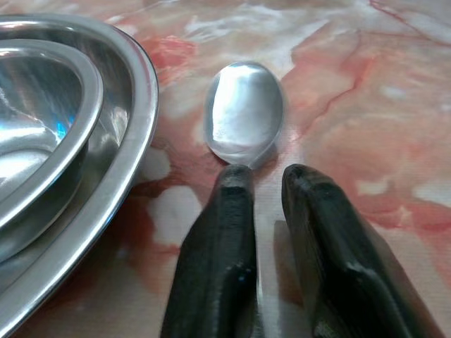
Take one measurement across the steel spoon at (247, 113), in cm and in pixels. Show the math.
Physical span ~ 4.3 cm
Endpoints: (205, 106), (282, 120)
Span in pixels = sqrt((282 - 205)**2 + (120 - 106)**2) = 78 px
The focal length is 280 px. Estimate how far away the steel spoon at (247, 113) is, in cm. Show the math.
Distance from the camera = focal length * physical span / span in pixels = 280 * 4.3 / 78 = 15.4 cm
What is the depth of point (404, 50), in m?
0.19
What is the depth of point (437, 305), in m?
0.09
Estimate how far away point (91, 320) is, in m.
0.09
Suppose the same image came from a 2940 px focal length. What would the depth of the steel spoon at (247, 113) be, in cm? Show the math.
Distance from the camera = focal length * physical span / span in pixels = 2940 * 4.3 / 78 = 162.1 cm
